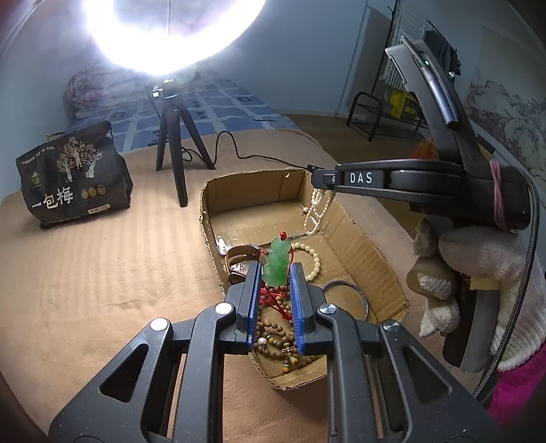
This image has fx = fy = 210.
camera depth of pixel 212,231: 0.277 m.
camera-nearest of pixel 183,46 and pixel 392,140: Pixel 183,46.
pixel 356,206 z-depth: 0.388 m.
spatial distance pixel 392,140 to pixel 183,46: 2.169 m.
